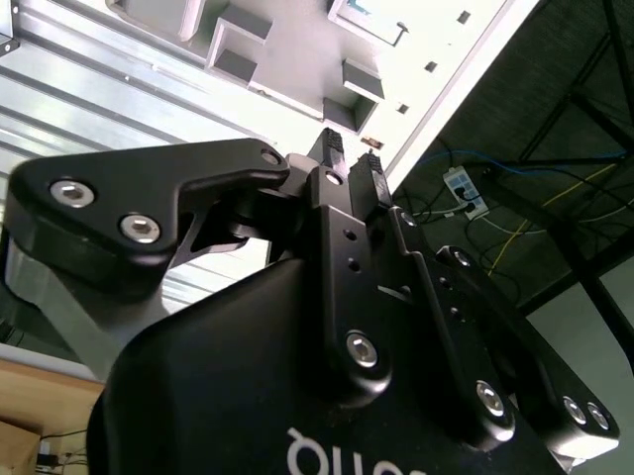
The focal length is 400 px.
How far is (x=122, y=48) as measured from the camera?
12.23 inches

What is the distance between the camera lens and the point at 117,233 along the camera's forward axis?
0.224 feet

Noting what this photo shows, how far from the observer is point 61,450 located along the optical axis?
124.2 centimetres

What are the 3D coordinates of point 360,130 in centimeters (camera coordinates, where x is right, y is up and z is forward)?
(3.5, 8.2, 30.3)

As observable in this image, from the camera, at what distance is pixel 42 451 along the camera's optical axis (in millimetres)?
1246

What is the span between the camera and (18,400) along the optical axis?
3.403ft

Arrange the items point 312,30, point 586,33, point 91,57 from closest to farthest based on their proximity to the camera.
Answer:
1. point 312,30
2. point 91,57
3. point 586,33

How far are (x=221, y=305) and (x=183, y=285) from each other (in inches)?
18.09

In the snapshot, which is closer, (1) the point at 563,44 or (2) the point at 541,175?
(1) the point at 563,44

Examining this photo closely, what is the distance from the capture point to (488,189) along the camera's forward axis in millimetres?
1366

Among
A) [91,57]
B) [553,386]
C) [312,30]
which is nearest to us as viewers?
[553,386]

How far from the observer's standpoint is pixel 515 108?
3.906 ft

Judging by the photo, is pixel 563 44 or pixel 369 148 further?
pixel 563 44

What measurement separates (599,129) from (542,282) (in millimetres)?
716

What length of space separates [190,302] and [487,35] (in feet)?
1.47

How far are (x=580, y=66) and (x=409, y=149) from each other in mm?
1073

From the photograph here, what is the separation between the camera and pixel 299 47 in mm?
299

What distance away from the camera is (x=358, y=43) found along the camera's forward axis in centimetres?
29.6

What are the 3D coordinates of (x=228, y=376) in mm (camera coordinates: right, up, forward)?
(-14, -22, 61)

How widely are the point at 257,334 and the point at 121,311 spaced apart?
25 millimetres

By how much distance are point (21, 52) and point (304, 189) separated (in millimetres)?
332

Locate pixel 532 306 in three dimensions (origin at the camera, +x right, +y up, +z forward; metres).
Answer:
(0.961, -0.310, 1.721)
